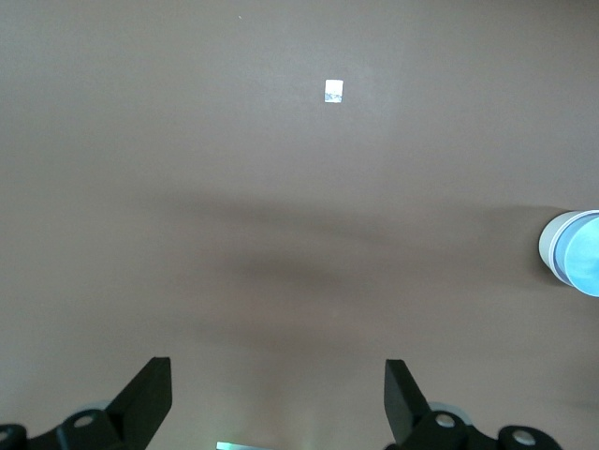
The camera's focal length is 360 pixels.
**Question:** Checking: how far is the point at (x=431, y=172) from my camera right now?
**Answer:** 548 mm

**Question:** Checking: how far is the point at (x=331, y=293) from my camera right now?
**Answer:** 598 mm

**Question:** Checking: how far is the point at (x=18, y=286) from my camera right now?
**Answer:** 598 mm

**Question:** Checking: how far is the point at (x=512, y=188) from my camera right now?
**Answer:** 553 mm

